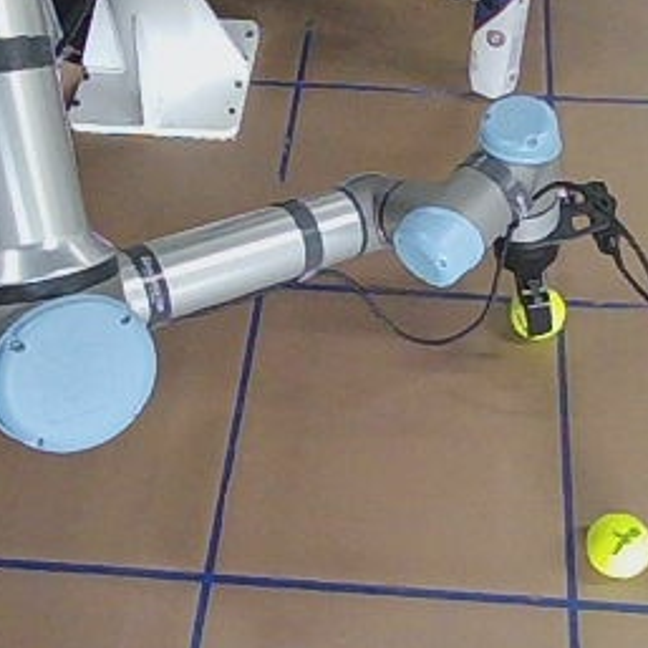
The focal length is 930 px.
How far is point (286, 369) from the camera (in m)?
1.179
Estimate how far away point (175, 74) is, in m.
1.417
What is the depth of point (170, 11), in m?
1.329
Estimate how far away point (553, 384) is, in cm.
116.8
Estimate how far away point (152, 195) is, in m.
1.345
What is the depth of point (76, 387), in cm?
64.2
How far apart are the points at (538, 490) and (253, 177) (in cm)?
61.7
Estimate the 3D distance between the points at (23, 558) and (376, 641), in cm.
40.3
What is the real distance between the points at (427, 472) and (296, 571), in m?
0.189
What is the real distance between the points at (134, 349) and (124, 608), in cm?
45.9
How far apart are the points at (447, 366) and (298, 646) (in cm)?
38.6
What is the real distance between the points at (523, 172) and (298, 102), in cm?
65.9
